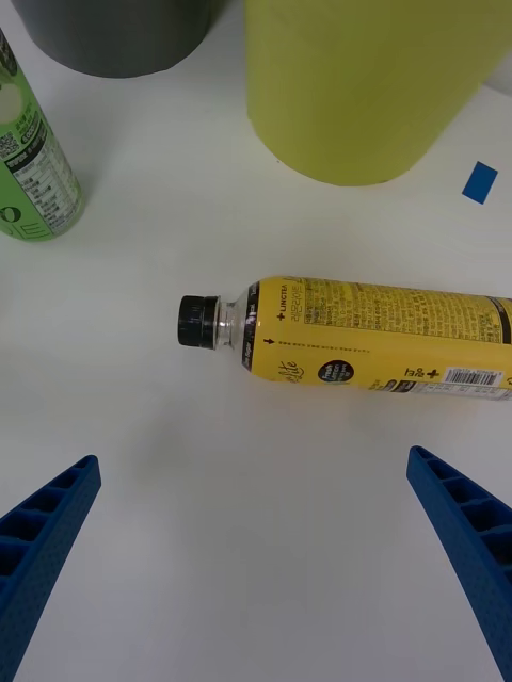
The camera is 27.0 cm above the table.
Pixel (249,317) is 5.6 cm above the table.
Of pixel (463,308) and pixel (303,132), pixel (303,132) is lower.
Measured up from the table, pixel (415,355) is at 5.9 cm.
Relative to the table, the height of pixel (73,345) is 0.0 cm.
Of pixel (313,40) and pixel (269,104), pixel (313,40) is higher.
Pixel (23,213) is 3.6 cm above the table.
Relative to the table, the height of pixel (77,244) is 0.0 cm.
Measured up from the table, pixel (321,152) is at 2.9 cm.
